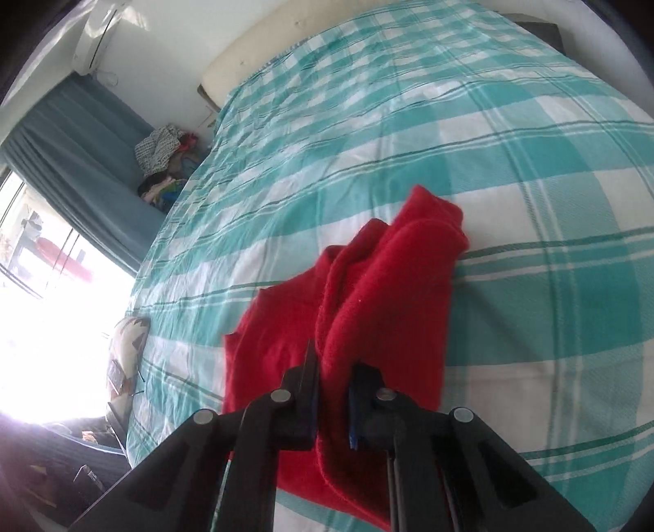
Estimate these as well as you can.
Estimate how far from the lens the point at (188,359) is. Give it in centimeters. around 39.8 cm
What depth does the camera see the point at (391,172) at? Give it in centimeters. around 29.4 cm
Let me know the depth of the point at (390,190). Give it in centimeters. around 27.9 cm
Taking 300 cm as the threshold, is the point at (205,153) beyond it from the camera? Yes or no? no
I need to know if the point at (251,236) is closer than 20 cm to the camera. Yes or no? no
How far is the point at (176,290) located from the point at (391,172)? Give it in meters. around 0.563 m
